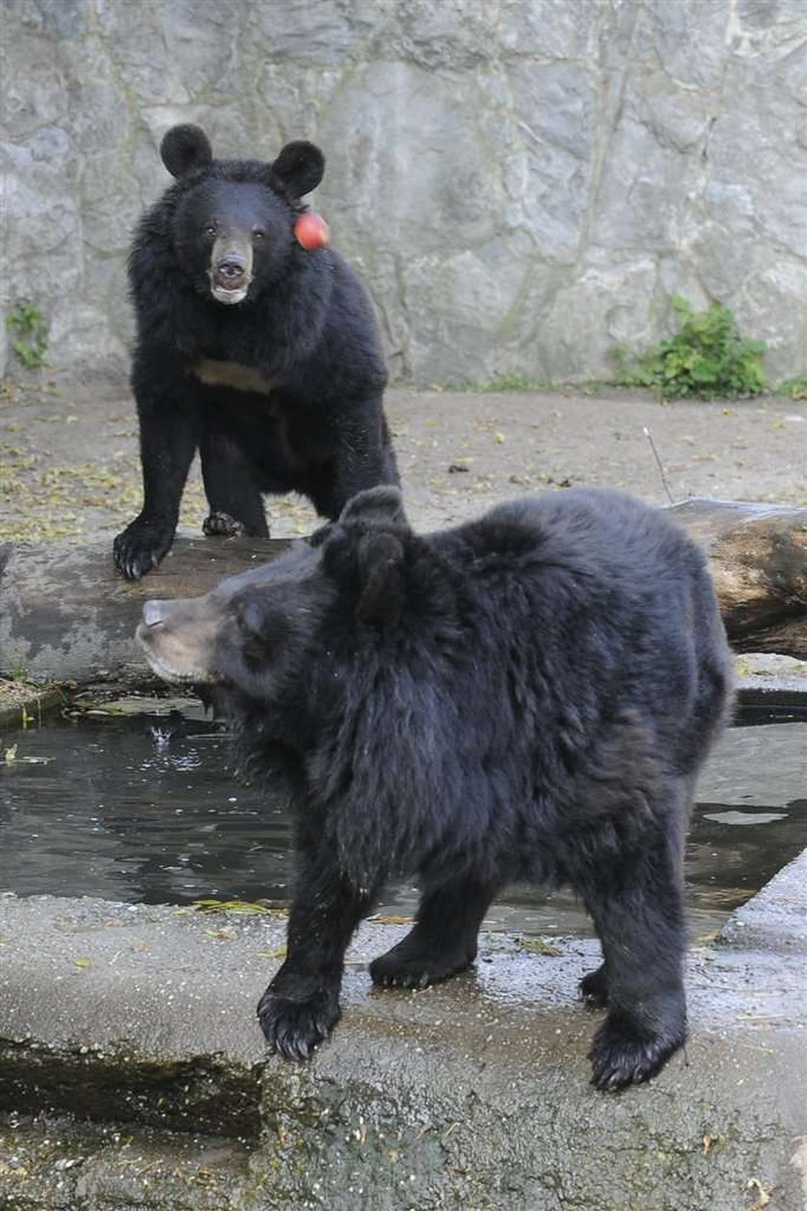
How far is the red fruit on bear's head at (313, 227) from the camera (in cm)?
1102.3
